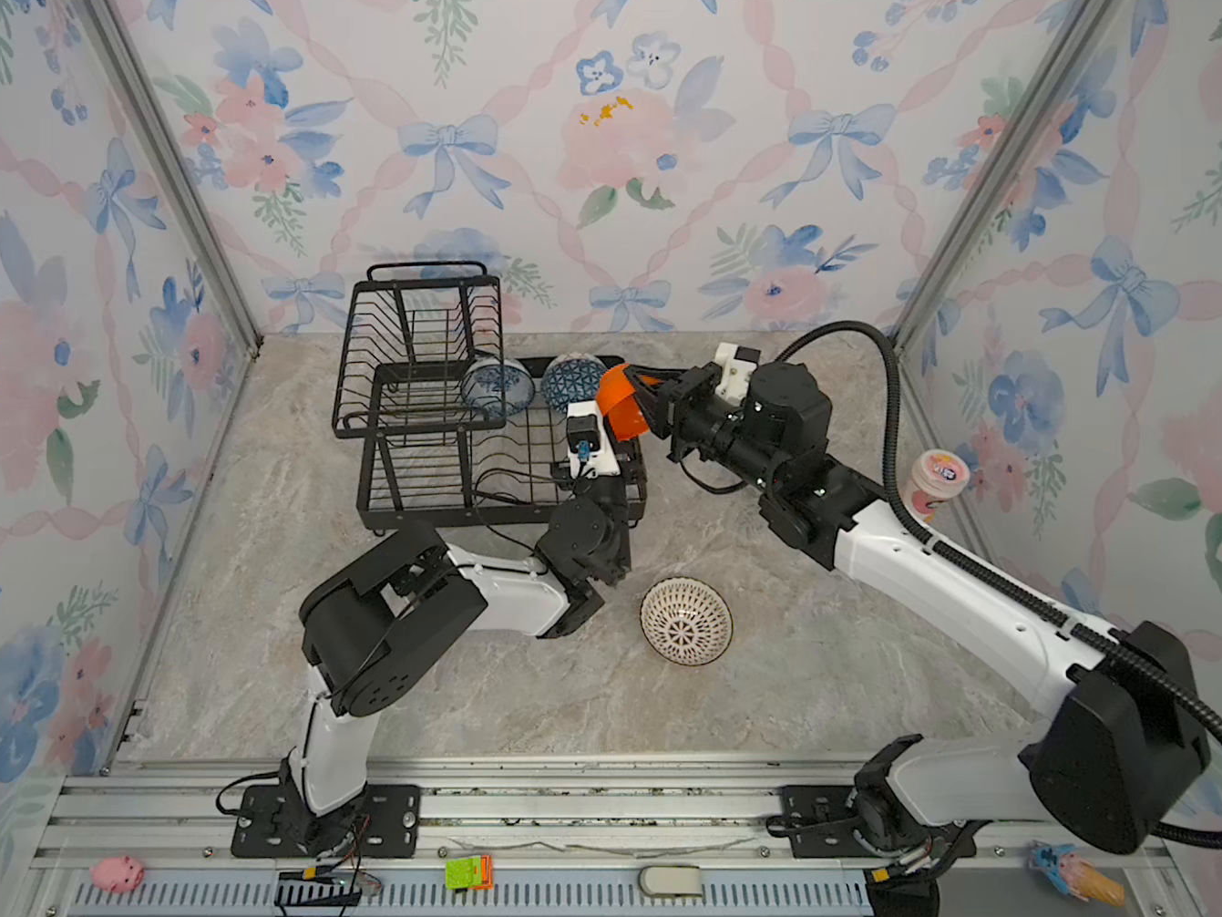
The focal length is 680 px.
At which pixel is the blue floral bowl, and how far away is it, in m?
(496, 387), 1.114 m
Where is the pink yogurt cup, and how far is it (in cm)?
(939, 474), 91.9 cm
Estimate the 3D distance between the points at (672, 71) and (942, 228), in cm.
51.6
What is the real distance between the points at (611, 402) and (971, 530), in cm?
67.5
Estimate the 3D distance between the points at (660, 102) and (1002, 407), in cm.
66.7
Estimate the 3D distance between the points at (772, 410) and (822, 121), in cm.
58.9
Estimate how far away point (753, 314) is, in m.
1.23
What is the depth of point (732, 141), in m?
0.98
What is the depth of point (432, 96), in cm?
92.5
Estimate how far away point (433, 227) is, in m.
1.08
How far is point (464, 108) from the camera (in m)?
0.94
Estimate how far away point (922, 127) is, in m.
0.95
